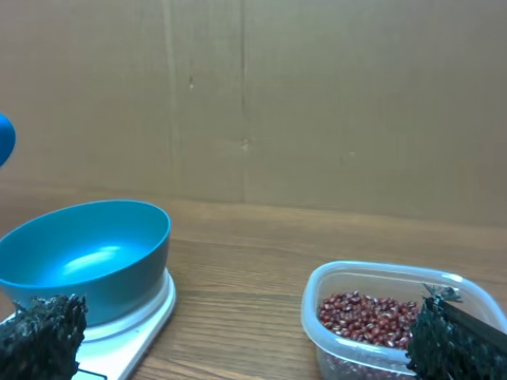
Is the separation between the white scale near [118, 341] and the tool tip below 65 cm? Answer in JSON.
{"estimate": true}
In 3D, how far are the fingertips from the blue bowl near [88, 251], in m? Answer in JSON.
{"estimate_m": 0.376}
